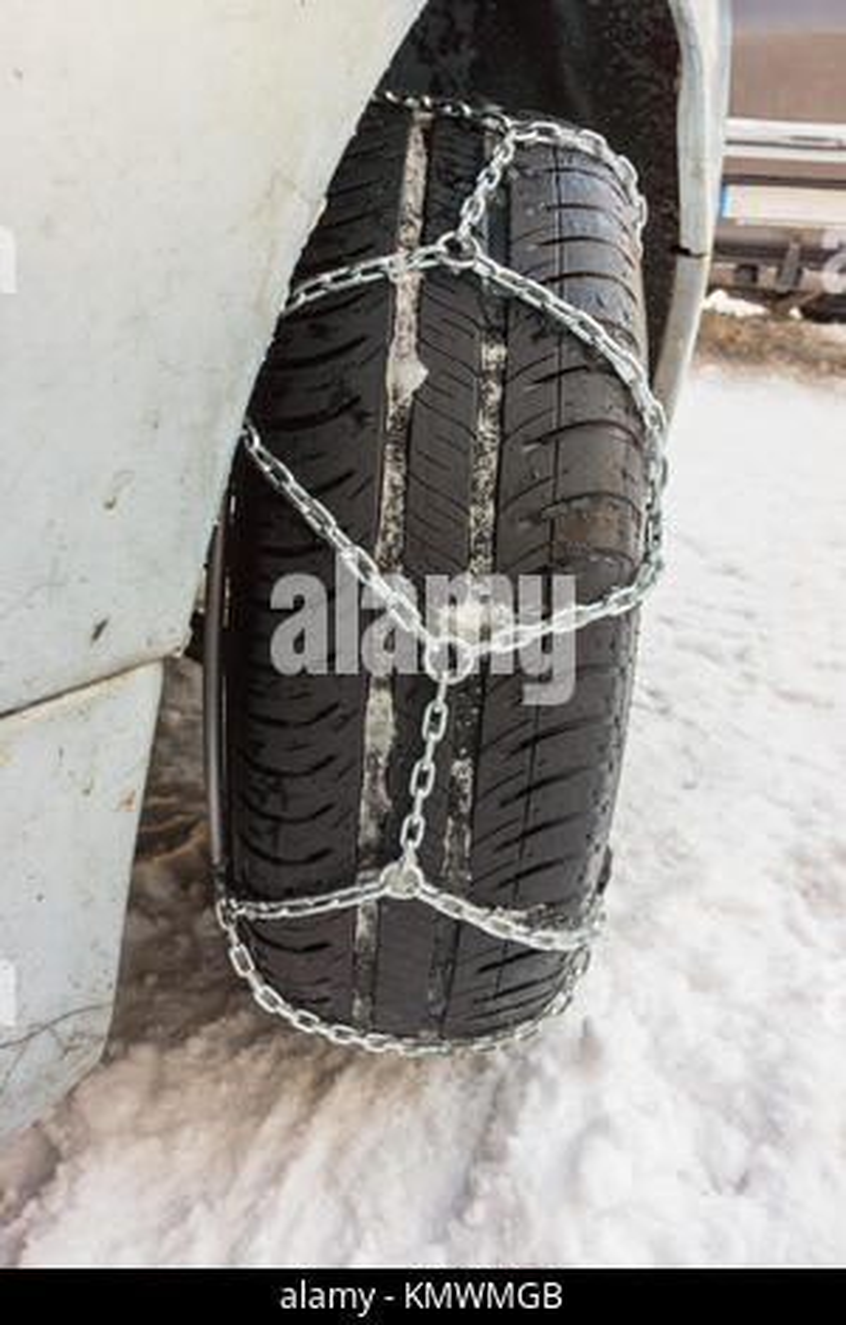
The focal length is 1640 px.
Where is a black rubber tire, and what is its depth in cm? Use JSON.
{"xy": [531, 531], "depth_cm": 96.9}
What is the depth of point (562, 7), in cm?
118.2
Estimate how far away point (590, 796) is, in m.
1.022
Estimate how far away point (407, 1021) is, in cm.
106.7
